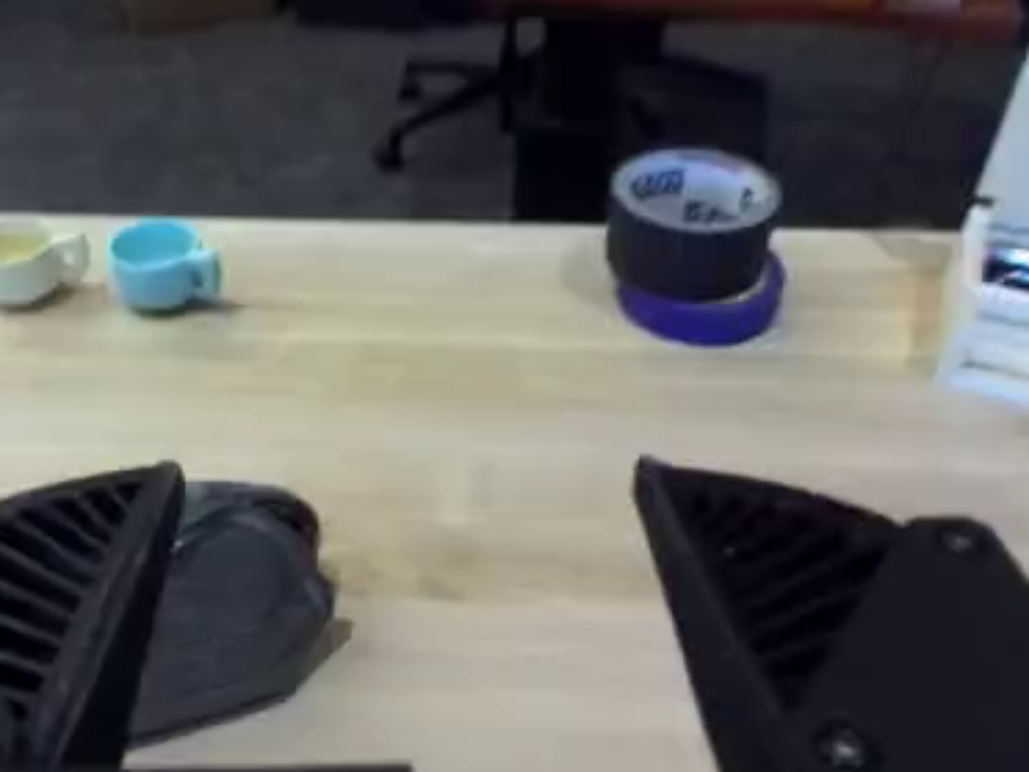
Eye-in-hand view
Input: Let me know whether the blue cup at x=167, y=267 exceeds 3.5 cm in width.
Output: yes
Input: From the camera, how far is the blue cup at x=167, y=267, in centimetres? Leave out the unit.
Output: 59.1
